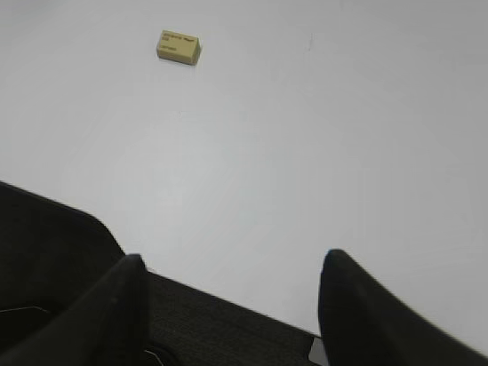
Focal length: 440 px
[INFO] the eraser width, estimated: 0.022 m
[INFO] the eraser longest dimension: 0.034 m
[INFO] sensor-to-eraser distance: 0.362 m
